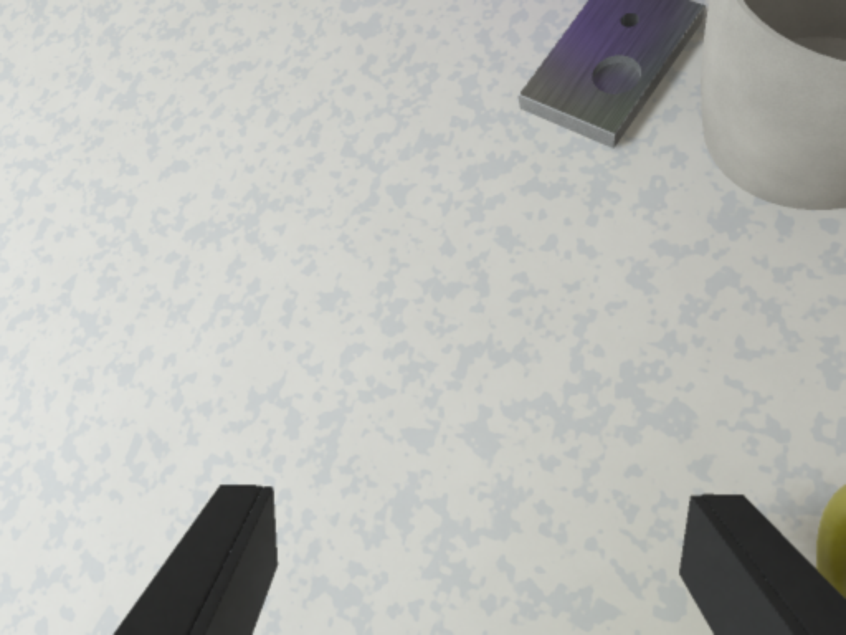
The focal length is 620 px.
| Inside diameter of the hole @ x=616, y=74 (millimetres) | 22 |
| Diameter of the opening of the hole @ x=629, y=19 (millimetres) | 9 |
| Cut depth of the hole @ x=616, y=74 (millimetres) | 5 |
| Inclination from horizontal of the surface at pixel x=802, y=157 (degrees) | 85 |
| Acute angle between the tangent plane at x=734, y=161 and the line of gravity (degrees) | 9 |
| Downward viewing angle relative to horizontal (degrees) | 65 |
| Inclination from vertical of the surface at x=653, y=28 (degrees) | 90 |
